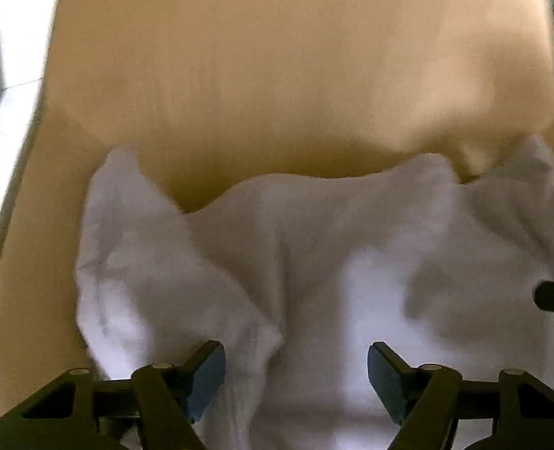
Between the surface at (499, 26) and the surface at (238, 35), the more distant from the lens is the surface at (499, 26).
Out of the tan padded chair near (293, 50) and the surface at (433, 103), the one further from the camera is the surface at (433, 103).
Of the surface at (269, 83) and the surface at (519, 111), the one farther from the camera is the surface at (519, 111).
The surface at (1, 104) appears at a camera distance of 1.07 m.
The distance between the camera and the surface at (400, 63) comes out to 0.30 m.
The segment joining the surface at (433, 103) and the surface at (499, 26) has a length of 0.11 m.
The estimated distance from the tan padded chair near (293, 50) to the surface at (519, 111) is 0.25 m.
